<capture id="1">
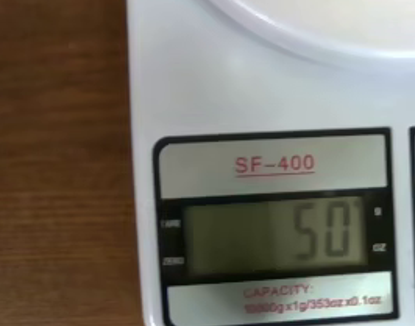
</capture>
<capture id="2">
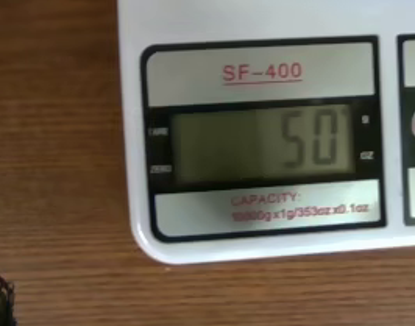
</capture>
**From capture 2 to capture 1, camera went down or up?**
up

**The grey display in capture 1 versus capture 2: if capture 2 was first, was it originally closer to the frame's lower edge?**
no

